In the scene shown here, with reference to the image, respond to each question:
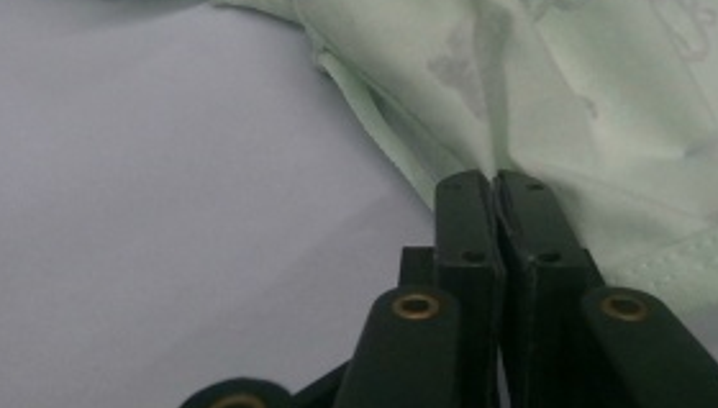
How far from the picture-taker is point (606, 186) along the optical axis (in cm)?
9.3

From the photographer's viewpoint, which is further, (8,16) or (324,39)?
(8,16)

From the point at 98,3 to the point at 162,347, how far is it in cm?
9.5

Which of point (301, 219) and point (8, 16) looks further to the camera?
point (8, 16)

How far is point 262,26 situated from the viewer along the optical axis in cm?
14.1

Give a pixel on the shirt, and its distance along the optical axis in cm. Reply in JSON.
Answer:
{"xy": [606, 47], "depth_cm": 11.1}

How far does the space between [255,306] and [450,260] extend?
1.92 inches

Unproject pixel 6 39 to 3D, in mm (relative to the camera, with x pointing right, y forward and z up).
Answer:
(-85, 146, 40)

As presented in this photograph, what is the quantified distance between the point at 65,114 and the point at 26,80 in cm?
1.5

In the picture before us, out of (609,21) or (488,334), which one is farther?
(609,21)

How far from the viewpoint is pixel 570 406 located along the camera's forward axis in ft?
0.239

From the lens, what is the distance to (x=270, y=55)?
0.141 meters

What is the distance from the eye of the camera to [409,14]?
0.334ft

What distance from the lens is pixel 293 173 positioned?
0.406 feet

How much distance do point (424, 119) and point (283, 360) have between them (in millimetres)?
51

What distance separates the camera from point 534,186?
8.9 cm

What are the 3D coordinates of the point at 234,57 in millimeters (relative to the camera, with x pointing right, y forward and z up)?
(-30, 141, 36)

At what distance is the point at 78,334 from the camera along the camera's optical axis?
0.356 feet
